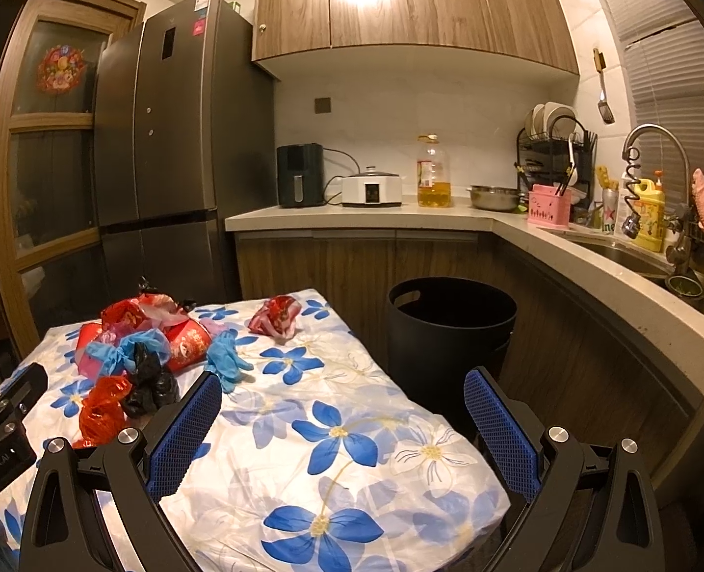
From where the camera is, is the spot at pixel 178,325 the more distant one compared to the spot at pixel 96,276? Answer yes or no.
no
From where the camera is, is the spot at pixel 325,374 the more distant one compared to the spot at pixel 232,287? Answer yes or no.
no
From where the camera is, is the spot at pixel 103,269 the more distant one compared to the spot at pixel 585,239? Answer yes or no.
yes
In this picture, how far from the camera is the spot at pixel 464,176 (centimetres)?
141.2
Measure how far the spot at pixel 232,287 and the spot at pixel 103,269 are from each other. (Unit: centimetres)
81.2
